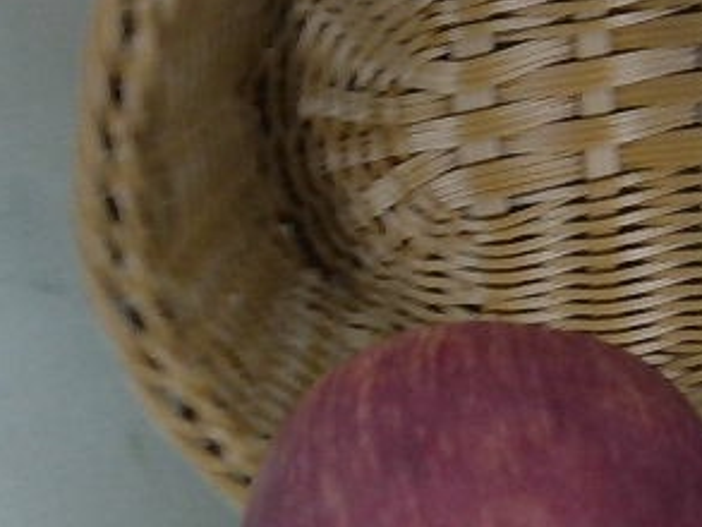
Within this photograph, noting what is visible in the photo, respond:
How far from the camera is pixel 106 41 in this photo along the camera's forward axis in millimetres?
231

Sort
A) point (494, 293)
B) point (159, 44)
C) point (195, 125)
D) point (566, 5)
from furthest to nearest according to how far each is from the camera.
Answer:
point (494, 293) → point (566, 5) → point (195, 125) → point (159, 44)

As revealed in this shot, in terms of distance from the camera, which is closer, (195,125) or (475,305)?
(195,125)

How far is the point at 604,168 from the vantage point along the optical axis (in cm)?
30.6

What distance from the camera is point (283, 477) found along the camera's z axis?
5.17 inches

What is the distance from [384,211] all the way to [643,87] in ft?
0.259

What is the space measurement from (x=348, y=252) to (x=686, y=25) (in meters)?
0.112

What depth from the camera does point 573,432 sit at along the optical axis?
12.0cm

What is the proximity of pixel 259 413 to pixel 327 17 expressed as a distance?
10.3 centimetres

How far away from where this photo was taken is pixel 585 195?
0.308 m

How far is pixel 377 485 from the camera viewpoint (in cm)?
12.0

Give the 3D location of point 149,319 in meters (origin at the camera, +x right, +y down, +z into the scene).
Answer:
(-0.045, 0.012, 0.254)

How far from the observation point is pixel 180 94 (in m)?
0.252

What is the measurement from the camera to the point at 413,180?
30.6 cm

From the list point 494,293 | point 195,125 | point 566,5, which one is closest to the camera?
point 195,125

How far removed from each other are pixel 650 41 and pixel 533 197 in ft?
0.175

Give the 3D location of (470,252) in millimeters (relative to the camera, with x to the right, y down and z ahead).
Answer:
(34, -3, 314)

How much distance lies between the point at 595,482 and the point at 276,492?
3.7 centimetres

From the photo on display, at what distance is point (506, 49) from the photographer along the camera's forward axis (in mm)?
294

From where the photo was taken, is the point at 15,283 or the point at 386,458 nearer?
the point at 386,458

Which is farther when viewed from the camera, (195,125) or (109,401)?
(109,401)

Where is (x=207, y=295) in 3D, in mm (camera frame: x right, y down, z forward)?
(-35, 8, 273)

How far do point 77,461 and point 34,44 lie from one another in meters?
0.127
